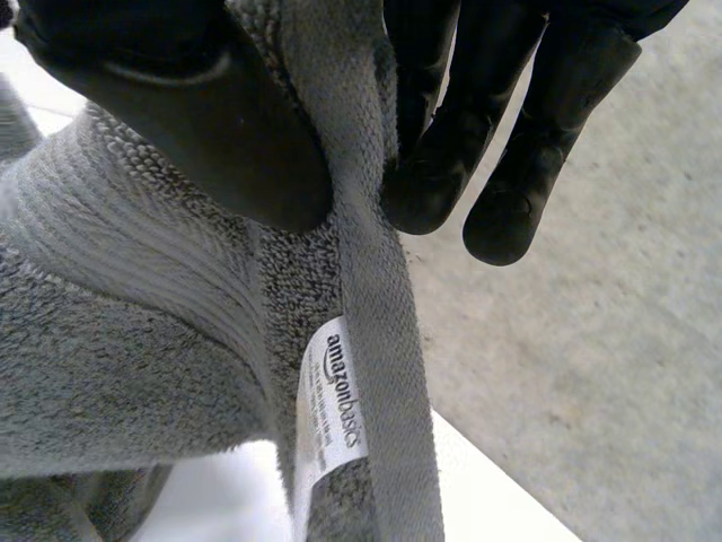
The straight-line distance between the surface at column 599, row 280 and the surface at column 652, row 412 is seventeen centimetres.
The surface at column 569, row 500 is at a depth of fifty-nine centimetres.
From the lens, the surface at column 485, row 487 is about fifty-six centimetres away.
